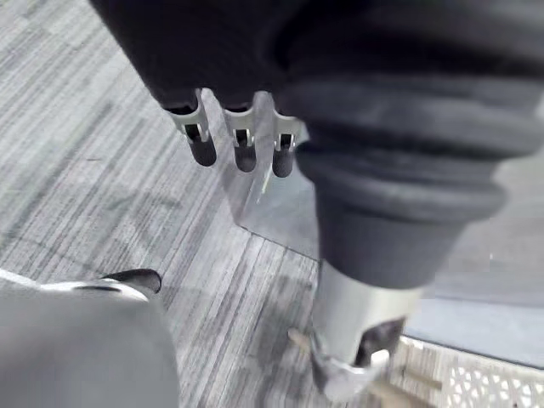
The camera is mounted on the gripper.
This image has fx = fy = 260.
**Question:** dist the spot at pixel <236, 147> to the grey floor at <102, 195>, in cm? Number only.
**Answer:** 50

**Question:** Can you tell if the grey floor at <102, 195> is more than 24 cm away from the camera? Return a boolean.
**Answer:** true

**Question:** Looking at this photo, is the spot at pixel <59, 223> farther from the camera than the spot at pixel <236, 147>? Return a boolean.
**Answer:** true

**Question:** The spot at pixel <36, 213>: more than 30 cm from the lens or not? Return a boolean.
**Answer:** true

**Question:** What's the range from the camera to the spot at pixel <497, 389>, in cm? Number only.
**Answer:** 23

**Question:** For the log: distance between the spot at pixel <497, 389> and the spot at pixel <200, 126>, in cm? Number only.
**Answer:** 33

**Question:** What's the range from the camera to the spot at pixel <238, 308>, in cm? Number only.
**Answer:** 59

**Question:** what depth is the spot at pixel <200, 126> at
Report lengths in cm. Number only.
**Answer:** 14

